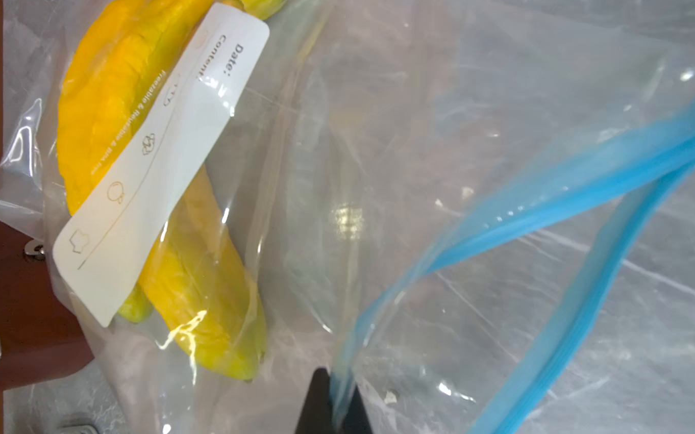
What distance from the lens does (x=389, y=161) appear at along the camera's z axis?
17.7cm

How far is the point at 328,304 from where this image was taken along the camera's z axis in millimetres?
194

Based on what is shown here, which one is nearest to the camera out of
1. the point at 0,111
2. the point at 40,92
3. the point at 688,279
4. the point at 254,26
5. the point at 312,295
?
the point at 688,279

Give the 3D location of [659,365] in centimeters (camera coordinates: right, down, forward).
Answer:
(11.7, 5.2, 13.7)

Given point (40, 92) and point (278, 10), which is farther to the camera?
point (40, 92)

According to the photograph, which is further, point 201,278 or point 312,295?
point 312,295

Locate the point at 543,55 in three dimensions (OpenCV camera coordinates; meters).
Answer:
(0.087, -0.068, 0.151)

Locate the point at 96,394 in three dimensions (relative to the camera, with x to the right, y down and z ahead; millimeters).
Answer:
(-199, 131, 274)

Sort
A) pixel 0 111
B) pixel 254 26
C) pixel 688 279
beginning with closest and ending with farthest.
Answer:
pixel 688 279, pixel 254 26, pixel 0 111

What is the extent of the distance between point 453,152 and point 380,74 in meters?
0.056

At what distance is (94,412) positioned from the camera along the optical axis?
0.900ft

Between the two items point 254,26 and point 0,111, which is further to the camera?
point 0,111

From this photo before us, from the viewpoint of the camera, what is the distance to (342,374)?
18.8 centimetres

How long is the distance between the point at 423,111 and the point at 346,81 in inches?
1.88

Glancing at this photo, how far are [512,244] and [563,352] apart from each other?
4.5 centimetres

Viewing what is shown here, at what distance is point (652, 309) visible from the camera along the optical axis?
0.451 ft

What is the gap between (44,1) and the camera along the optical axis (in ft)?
1.074

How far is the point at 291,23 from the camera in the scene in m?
0.203

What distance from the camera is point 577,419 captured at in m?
0.147

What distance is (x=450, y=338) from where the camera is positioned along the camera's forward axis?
0.167 meters

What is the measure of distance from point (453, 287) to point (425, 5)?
0.437 ft

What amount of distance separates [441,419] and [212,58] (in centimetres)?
19.3

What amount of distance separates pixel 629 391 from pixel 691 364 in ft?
0.073
